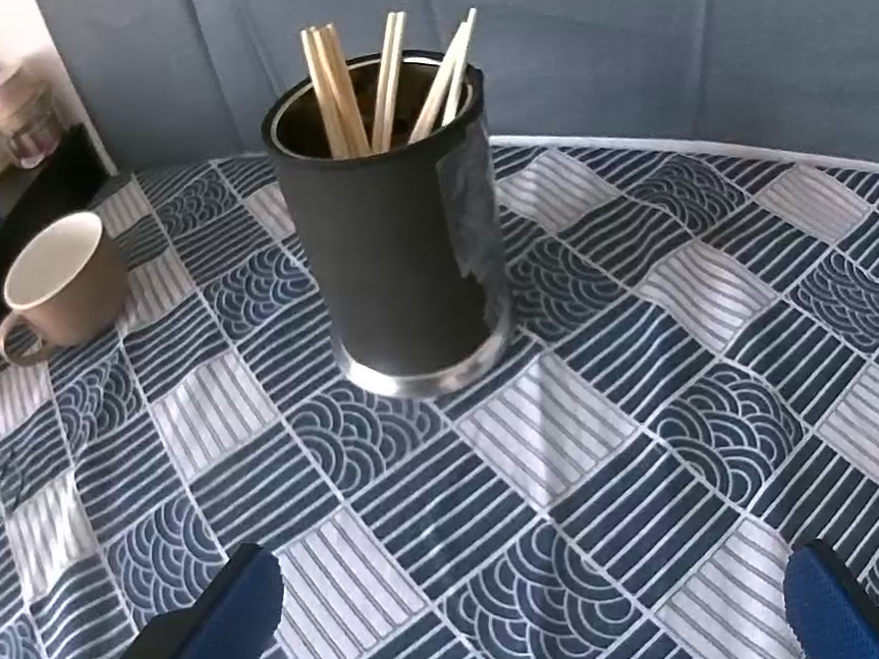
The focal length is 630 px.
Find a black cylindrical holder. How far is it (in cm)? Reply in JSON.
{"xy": [399, 230], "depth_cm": 27.3}
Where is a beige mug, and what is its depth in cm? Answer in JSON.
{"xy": [65, 290], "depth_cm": 35.2}
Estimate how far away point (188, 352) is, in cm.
39.3
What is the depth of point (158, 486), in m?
0.335
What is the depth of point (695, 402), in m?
0.353
